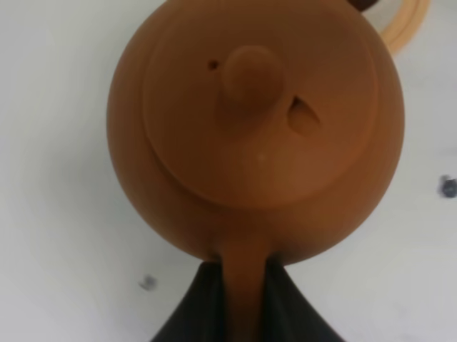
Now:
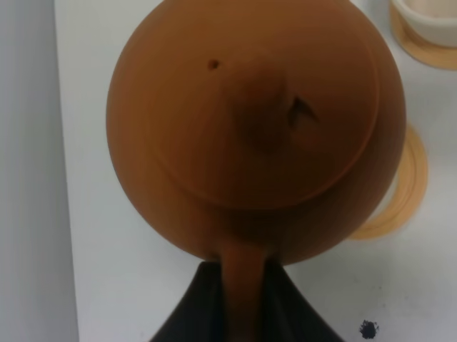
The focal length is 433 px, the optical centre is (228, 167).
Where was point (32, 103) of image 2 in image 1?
out of view
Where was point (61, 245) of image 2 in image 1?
out of view
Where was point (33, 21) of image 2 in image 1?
out of view
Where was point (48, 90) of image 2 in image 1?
out of view
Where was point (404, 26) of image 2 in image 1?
out of view
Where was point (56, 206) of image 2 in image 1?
out of view
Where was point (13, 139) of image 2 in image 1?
out of view
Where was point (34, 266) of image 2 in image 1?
out of view
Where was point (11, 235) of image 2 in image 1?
out of view
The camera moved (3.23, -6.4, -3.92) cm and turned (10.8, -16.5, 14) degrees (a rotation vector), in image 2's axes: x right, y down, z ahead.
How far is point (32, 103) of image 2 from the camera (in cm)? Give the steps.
In image 1: out of view, so can't triangulate
Estimated depth ≈ 46.9 cm
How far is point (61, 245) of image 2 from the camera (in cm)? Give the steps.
In image 1: out of view, so can't triangulate
Estimated depth ≈ 48.7 cm
